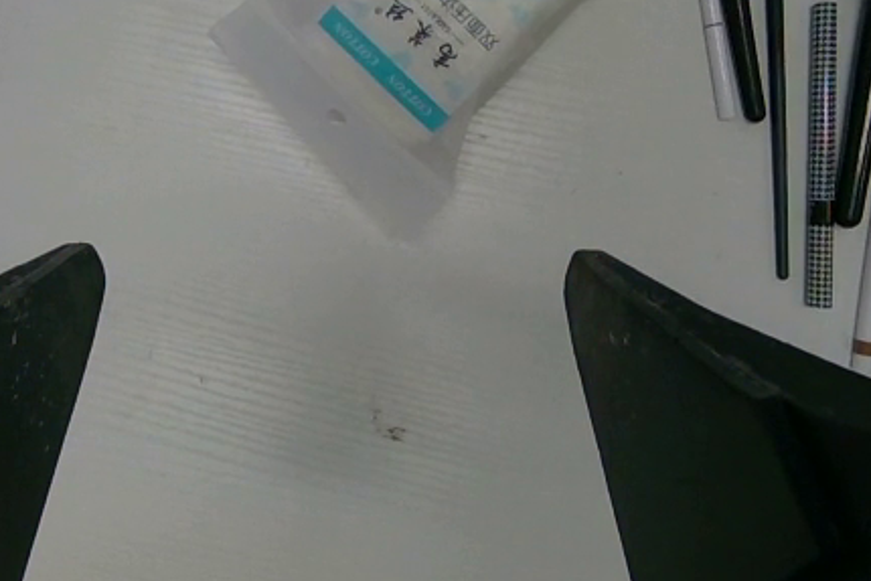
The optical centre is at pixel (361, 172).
**Question:** Relative to the gripper's fingertips, what are the x, y and z of the white packet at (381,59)? Camera axes x right, y down, z forward; units centimeters.
**Answer:** (1.3, -6.0, 14.9)

